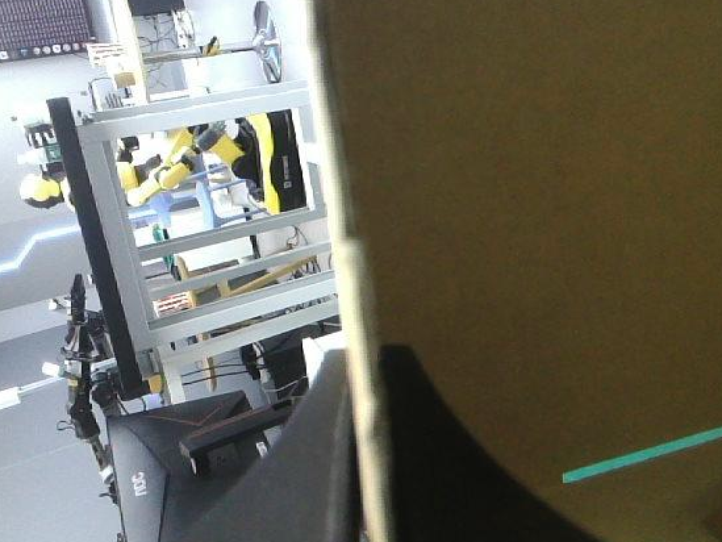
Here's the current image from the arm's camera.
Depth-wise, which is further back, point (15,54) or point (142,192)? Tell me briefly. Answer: I'd go with point (15,54).
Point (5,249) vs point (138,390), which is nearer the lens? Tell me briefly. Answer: Point (138,390) is nearer the lens.
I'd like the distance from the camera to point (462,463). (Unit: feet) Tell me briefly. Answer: Maybe 0.3 ft.
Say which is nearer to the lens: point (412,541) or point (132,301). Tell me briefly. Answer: It looks like point (412,541) is nearer.
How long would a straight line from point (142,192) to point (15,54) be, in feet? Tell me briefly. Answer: About 6.1 ft apart.
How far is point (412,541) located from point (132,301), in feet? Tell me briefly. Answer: About 5.8 ft, straight-line.
